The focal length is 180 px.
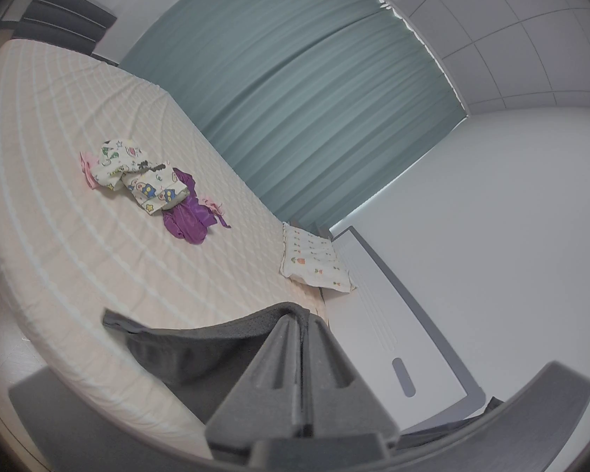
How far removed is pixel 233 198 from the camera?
103.1 centimetres

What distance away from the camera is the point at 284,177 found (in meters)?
1.719

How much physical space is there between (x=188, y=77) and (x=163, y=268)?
79.23 inches

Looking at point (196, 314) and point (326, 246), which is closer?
point (196, 314)

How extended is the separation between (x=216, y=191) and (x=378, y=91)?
1.787 metres

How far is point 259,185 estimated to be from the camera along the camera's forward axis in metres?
1.746

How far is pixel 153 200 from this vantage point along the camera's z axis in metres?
0.436

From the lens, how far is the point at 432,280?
66.5 cm

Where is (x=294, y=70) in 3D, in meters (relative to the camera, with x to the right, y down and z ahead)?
(-0.013, -1.532, 1.305)

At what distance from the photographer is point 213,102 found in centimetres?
139.8

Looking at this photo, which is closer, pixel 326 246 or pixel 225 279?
pixel 225 279

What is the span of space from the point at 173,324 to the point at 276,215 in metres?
1.604

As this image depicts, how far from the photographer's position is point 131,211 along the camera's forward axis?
0.388 meters

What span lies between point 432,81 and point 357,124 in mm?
1132

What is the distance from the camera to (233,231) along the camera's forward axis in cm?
80.8

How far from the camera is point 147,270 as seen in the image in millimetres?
353

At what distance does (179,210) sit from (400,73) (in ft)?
7.490

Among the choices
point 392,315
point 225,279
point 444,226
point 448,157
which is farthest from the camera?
point 448,157

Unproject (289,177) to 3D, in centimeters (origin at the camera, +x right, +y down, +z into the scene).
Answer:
(-5.3, -57.0, 172.0)

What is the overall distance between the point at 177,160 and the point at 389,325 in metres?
1.192

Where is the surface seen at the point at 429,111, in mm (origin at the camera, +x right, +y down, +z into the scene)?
(1466, -1336, 1410)

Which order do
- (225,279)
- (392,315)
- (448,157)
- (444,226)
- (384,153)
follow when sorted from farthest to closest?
(384,153) → (448,157) → (444,226) → (392,315) → (225,279)

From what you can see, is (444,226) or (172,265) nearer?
(172,265)
